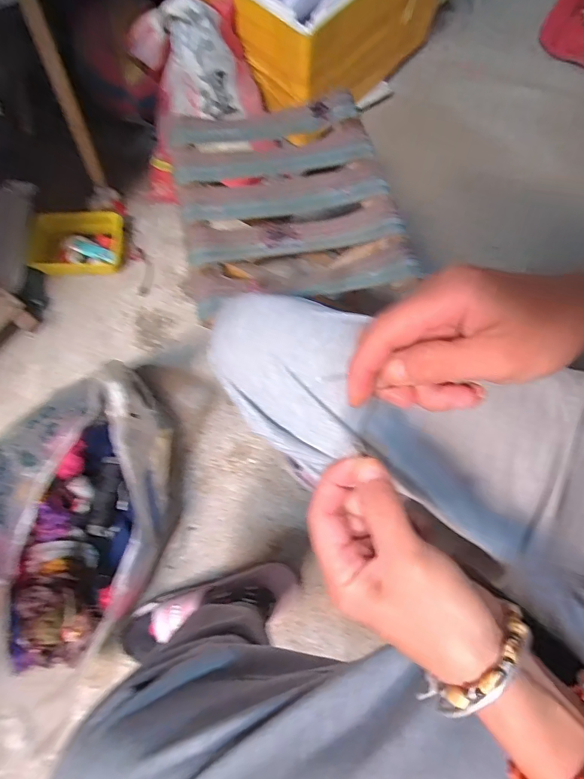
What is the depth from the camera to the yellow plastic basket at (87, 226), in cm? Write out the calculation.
Edges: (28, 243), (124, 243)
Physical size across the view ≈ 18.3 cm
Size in the image = 124 - 28 = 96 px
Focal length ≈ 460 px
Depth = focal length * physical size / size in the image = 460 * 18.3 / 96 = 87.7 cm
